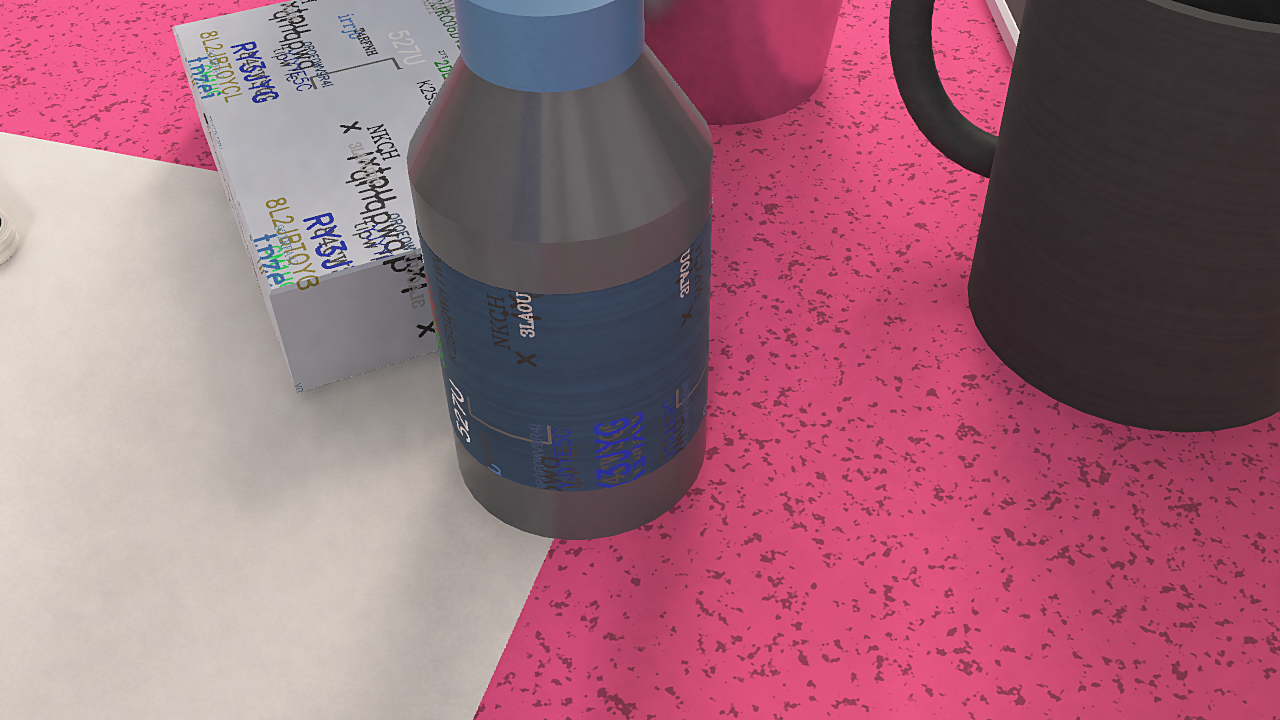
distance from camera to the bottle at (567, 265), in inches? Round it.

approximately 8 inches

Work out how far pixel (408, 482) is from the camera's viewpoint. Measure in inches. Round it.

approximately 11 inches

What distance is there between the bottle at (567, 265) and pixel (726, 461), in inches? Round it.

approximately 3 inches

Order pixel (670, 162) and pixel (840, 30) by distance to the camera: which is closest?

pixel (670, 162)

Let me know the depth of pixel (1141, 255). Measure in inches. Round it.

approximately 10 inches

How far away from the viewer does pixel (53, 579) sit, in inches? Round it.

approximately 10 inches

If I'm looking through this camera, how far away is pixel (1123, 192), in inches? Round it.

approximately 10 inches

